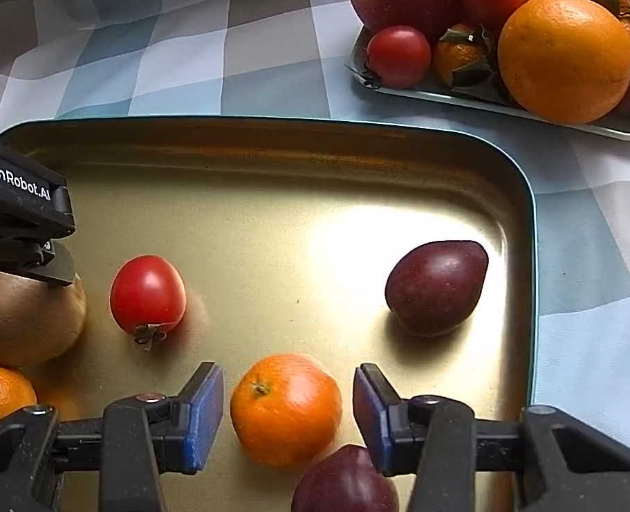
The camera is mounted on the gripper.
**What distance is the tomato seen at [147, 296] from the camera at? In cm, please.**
Approximately 19.2 cm

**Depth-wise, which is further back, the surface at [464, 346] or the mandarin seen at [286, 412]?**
The surface at [464, 346]

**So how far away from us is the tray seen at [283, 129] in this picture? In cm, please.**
Approximately 22.8 cm

